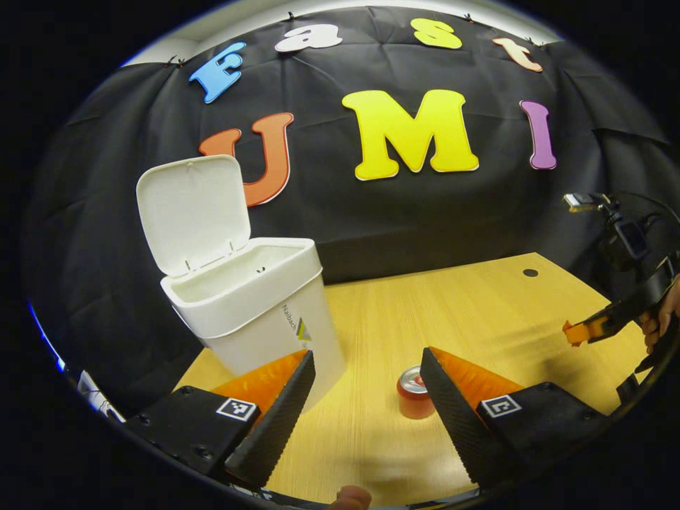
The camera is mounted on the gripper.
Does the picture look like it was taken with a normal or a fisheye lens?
A fisheye lens, with dark corners
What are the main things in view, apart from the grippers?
Bin, can, table, black curtain, colourful letters
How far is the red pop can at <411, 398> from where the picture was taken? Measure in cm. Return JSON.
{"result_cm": 21.6}
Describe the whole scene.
A gripper with black and orange jaws reaches over a light wooden table, where a white bin stands with its lid open and a small red can sits between the jaws. Behind the table hangs a black cloth with large colourful letters on it. At the right edge, a hand is by another device with an orange tip.
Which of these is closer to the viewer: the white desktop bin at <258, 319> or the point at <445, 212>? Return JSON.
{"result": "white desktop bin at <258, 319>"}
